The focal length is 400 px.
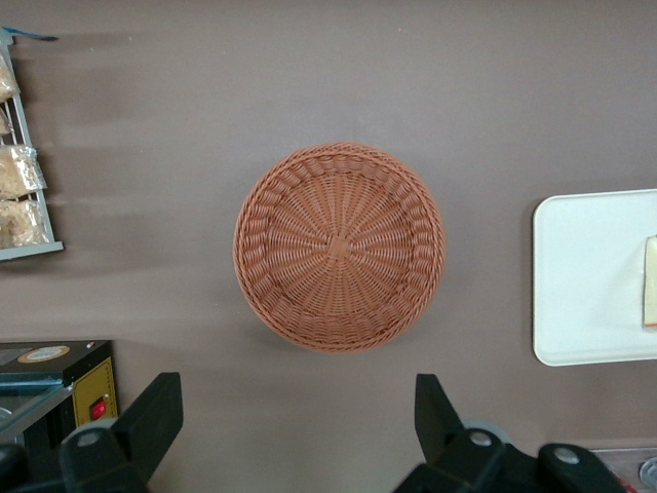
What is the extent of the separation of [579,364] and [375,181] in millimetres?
437

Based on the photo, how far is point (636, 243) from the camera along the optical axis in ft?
1.97

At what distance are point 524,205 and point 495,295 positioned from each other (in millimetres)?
142

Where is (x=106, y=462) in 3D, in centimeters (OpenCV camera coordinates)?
(-5.4, 5.1, 9.5)

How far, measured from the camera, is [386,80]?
574mm

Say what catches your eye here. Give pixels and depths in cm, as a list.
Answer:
- tray (585,277): 60.8 cm
- basket (339,247): 59.5 cm

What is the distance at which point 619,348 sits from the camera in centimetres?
62.2

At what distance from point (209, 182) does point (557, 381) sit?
0.63 meters

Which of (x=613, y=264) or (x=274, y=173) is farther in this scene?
(x=613, y=264)

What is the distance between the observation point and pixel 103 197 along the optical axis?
1.962 feet

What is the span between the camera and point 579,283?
0.61 m

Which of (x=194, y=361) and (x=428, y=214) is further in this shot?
(x=194, y=361)

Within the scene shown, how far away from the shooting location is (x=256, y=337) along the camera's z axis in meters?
0.63

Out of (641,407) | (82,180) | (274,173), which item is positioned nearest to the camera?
(274,173)

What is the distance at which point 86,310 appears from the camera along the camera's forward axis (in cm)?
62.1

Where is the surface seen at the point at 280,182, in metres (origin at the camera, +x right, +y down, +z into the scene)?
(-0.071, -0.097, 0.556)

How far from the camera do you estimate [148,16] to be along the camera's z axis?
56.4 centimetres

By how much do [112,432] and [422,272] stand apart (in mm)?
498
